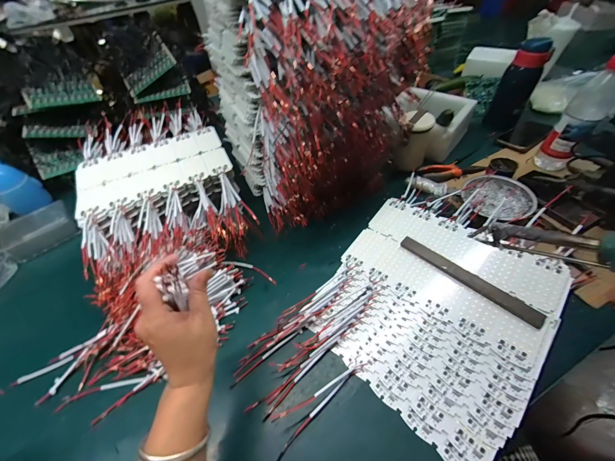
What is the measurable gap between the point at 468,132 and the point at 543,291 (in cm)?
53.0

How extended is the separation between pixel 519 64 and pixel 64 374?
3.639 feet

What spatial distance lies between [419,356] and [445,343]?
0.04m

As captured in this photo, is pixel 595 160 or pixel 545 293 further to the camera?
pixel 595 160

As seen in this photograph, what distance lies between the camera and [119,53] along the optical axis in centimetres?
66.7

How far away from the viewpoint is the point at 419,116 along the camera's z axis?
0.59 m

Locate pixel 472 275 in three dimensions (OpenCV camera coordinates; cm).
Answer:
(26.0, 7.1, 42.2)

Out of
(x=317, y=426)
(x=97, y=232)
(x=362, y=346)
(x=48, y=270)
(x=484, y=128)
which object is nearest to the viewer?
(x=317, y=426)

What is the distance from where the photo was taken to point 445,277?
0.44 m

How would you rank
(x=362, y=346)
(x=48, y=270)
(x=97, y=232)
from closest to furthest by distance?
1. (x=362, y=346)
2. (x=97, y=232)
3. (x=48, y=270)

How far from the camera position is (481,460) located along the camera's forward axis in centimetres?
31.6

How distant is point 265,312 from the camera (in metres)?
0.48

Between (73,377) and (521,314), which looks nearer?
(521,314)

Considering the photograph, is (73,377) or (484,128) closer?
(73,377)

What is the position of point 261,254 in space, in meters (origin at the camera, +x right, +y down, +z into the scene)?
(-0.096, 0.050, 0.561)

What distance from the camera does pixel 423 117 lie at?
23.14 inches

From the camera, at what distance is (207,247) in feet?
1.67

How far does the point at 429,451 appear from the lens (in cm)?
33.0

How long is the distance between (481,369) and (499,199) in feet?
1.24

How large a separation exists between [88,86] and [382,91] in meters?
0.73

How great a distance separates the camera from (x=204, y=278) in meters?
0.29

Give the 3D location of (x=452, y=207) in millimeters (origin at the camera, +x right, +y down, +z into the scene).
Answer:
(326, -52, 604)

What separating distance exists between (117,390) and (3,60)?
75.9 centimetres
